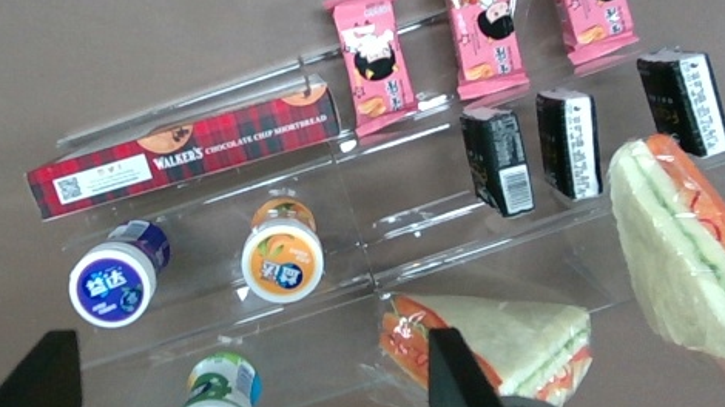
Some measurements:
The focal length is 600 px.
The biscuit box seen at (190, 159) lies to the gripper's left.
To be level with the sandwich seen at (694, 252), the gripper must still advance 0.194 m.
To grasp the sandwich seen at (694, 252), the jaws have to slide right.
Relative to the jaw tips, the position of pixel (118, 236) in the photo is higher.
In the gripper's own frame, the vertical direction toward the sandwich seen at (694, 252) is down.
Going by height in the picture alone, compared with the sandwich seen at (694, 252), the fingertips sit lower.
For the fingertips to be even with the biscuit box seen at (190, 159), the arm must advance 0.292 m.
